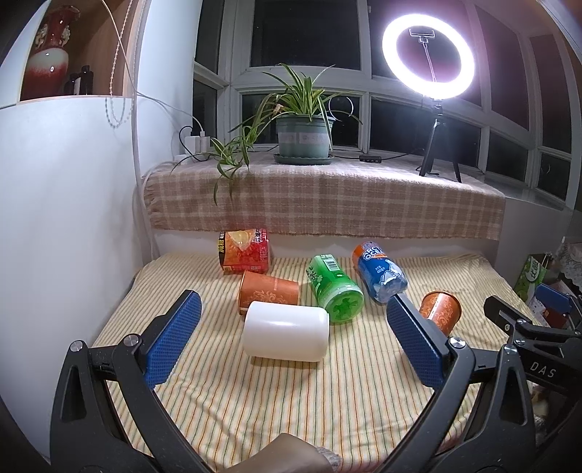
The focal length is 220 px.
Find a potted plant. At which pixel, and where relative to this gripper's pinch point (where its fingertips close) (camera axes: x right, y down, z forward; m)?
(303, 138), offset (0.028, -0.246, 0.354)

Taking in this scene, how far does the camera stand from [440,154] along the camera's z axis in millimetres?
1093

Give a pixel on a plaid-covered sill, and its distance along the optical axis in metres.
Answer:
(327, 200), 0.439 metres

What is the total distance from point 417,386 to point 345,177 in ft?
1.25

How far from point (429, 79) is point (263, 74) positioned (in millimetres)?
857

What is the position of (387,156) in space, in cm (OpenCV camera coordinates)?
(51.7, -39.8, 108.0)

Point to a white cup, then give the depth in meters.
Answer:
(286, 334), 0.233 meters

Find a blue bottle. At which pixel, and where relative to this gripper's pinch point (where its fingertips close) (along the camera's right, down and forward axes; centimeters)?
[380, 276], offset (14.7, 4.1, 21.3)

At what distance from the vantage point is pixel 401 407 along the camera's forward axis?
0.579 ft

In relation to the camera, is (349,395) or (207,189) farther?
(207,189)

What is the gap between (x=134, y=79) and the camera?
0.33 meters

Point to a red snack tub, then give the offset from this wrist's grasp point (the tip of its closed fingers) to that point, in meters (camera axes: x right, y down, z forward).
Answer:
(244, 250), offset (-0.087, 0.003, 0.279)

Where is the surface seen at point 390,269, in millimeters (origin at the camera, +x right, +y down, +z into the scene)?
(164, 66, 344)

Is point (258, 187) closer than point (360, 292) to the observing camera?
No

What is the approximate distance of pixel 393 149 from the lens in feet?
3.63

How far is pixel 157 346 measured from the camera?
0.06 m

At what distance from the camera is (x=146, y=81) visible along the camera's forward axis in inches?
14.72

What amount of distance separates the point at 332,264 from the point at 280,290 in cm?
10.7

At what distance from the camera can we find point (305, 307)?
10.33 inches

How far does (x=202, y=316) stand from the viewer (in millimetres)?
321

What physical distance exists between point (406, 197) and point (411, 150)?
0.90 m

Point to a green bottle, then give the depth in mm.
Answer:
(335, 287), 310 mm

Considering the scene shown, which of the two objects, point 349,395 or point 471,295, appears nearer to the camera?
point 349,395
